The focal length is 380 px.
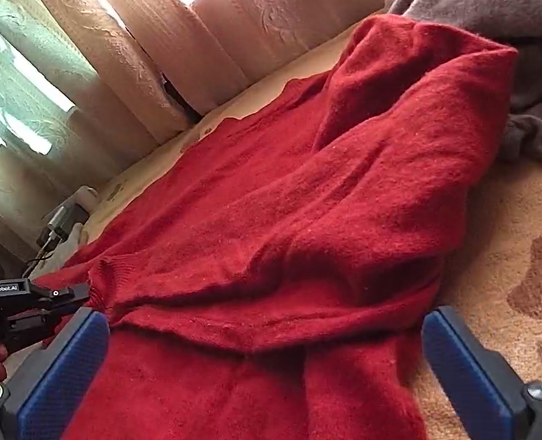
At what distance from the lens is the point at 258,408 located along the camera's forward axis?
6.71 inches

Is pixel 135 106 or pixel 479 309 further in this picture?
pixel 135 106

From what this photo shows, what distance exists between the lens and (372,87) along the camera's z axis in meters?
0.22

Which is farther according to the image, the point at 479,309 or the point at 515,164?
the point at 515,164

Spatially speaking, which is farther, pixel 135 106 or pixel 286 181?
pixel 135 106

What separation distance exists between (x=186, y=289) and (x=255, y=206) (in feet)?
0.24

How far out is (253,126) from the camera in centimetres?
40.4

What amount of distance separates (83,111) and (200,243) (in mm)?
433

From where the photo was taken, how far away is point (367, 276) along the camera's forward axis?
14.9 centimetres

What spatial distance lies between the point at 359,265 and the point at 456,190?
0.166ft

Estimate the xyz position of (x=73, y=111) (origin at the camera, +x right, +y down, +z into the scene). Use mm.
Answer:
(-384, -206, 642)

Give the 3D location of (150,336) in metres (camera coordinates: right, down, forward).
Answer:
(-0.092, 0.090, 0.272)

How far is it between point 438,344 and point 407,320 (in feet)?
0.15

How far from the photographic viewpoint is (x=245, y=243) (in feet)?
0.80

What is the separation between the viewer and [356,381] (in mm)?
138

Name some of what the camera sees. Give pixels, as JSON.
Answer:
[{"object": "sweater", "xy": [273, 225]}]

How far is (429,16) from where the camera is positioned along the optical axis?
200 mm

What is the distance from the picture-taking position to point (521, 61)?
0.554ft
